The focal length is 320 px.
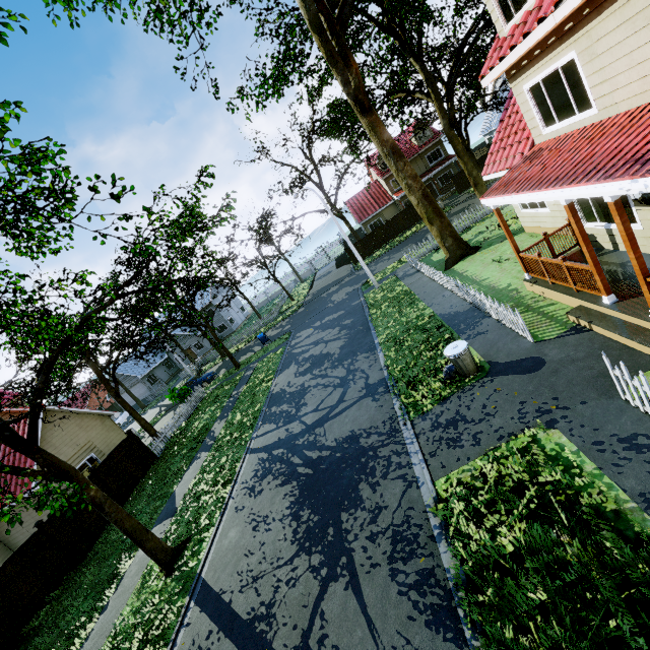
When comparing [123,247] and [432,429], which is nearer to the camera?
[123,247]

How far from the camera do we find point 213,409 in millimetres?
21734

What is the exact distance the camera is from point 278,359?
922 inches

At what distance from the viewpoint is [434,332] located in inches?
485

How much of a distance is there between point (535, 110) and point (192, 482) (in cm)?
1788

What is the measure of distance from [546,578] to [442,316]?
9.77m

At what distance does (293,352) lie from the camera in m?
22.7

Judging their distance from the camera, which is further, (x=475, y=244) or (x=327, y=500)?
(x=475, y=244)

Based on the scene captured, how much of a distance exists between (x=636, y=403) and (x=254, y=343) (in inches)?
1268

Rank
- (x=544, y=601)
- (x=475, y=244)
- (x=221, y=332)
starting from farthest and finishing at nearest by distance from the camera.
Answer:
(x=221, y=332)
(x=475, y=244)
(x=544, y=601)

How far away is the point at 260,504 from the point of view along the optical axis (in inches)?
399

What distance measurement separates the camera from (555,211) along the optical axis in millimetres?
12219

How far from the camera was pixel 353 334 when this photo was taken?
18.3m

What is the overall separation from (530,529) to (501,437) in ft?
6.57

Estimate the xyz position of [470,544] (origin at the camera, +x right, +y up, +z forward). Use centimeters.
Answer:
(243, -366, 541)

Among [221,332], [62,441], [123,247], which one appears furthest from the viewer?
[221,332]

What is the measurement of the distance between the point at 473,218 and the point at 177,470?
2340 cm

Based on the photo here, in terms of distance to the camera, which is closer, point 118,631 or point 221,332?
point 118,631

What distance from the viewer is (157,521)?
42.8 ft

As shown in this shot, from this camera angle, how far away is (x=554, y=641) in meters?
4.04

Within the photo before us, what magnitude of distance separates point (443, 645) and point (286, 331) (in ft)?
86.4

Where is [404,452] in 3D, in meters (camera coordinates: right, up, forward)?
(2.05, -3.28, 8.35)

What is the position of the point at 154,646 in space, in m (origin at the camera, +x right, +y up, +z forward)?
(-4.10, -7.75, 7.84)
